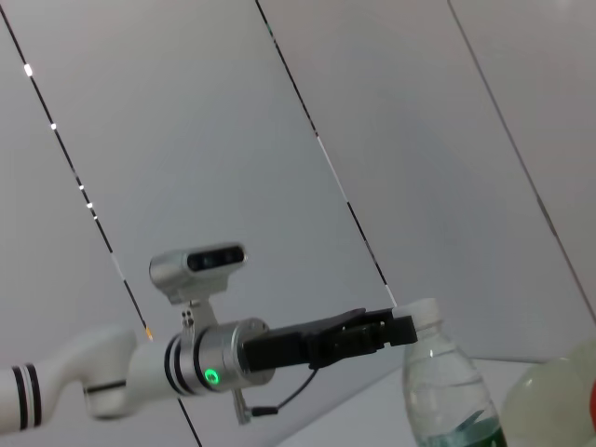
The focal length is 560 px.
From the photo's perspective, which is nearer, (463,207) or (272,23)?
(463,207)

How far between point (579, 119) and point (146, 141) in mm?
642

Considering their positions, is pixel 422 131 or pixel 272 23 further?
pixel 272 23

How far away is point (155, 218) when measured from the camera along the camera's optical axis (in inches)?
35.95

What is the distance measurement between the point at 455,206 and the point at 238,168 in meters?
0.379

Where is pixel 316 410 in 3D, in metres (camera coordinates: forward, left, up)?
(0.940, -0.020, -0.308)

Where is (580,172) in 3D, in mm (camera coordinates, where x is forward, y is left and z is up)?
(594, -288, 54)

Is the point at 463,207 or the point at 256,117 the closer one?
the point at 463,207

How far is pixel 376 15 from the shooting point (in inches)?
30.45

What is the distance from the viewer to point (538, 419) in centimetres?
54.5

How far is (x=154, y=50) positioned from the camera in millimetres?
952

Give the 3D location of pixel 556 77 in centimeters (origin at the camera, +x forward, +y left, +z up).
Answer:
(57.5, -25.5, 14.9)

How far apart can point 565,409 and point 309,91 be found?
2.136ft

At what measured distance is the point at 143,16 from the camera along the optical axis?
0.955 m

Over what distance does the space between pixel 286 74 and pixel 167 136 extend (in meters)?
0.244

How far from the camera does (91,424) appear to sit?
33.43 inches

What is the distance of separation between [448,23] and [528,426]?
450 mm

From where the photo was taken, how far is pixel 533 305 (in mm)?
726

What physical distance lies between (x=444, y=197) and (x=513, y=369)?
24.8 centimetres

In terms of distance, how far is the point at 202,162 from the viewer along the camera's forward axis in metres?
0.949

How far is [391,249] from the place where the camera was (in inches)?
37.58
